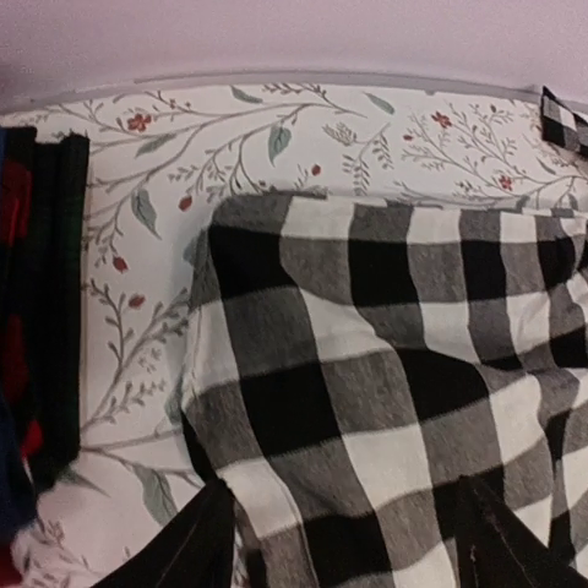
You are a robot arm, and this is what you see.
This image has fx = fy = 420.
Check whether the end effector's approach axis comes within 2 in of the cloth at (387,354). Yes
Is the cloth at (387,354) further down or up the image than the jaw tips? Up
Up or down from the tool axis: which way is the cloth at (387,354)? down
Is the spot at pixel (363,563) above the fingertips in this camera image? No
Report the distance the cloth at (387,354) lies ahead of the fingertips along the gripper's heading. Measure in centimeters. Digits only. 10.1
